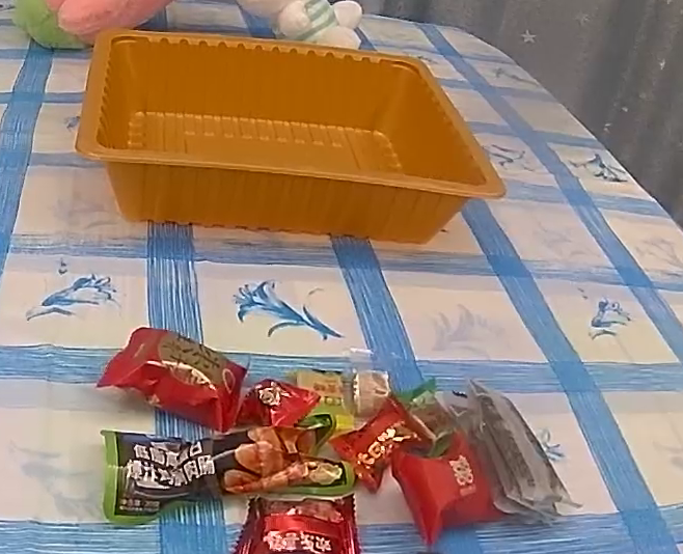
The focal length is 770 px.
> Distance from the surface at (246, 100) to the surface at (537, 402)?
about 34.4 cm
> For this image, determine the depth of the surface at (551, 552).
about 34.6 cm
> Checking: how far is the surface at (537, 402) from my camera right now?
about 43.3 cm
